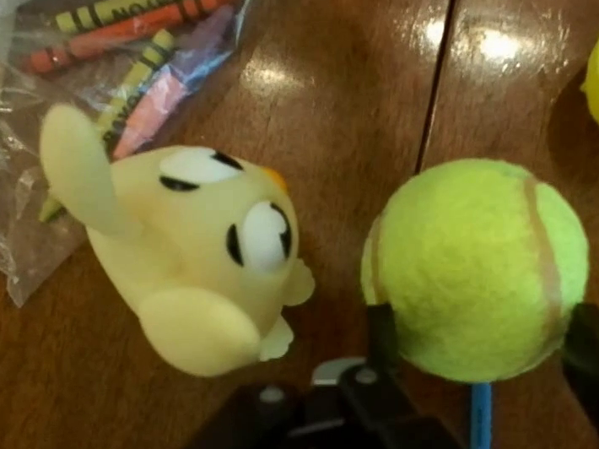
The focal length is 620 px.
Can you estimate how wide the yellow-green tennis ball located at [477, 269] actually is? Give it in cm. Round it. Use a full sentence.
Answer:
The breadth of the yellow-green tennis ball located at [477, 269] is about 6 centimeters.
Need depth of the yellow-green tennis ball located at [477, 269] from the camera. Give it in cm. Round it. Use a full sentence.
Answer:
From the lens, the yellow-green tennis ball located at [477, 269] is about 15 centimeters away.
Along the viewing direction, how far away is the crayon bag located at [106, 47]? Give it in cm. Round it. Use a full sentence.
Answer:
Seen from the camera, the crayon bag located at [106, 47] lies at a depth of 23 centimeters.
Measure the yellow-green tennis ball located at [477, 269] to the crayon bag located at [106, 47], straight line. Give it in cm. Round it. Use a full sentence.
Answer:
The actual distance between the yellow-green tennis ball located at [477, 269] and the crayon bag located at [106, 47] is close to 17 centimeters.
